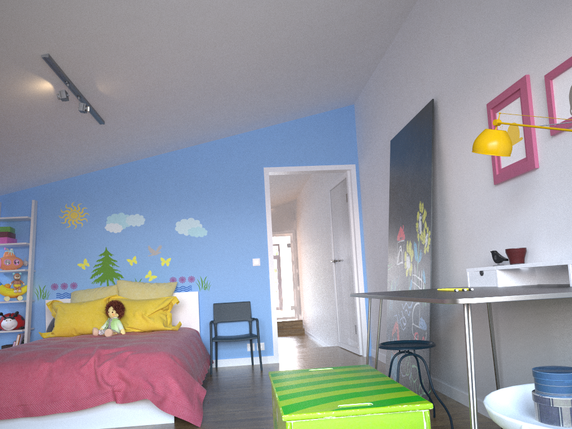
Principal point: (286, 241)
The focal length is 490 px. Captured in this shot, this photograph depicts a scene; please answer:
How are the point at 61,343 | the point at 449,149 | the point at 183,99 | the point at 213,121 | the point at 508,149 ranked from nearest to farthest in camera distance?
the point at 508,149
the point at 449,149
the point at 61,343
the point at 183,99
the point at 213,121

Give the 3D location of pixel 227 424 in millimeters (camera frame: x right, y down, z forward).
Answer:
(-355, 1104, 2983)

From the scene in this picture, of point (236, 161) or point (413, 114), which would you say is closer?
point (413, 114)

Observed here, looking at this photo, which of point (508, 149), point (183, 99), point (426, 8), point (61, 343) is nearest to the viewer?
point (508, 149)

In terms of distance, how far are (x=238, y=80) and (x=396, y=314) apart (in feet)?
7.51

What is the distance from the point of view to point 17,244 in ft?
16.3

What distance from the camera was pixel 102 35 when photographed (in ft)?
9.49

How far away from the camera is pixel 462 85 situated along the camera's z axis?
2956mm

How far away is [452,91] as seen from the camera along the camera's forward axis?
10.2 feet

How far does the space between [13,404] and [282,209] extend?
30.8 ft

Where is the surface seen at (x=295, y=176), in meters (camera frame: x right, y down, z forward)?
(0.16, -1.17, 8.82)

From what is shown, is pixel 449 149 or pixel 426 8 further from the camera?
pixel 426 8

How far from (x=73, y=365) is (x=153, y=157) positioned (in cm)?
284

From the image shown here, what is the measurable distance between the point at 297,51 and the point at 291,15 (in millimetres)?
563

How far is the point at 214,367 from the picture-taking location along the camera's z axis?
5216 millimetres

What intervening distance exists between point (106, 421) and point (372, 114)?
3.60 m

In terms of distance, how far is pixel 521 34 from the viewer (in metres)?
2.34

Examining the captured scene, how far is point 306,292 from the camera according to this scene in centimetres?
1056

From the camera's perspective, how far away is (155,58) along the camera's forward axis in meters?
3.34

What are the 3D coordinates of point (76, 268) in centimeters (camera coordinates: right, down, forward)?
(-220, 28, 520)

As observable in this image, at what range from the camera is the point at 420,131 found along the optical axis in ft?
11.6

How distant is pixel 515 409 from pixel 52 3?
2.72 meters
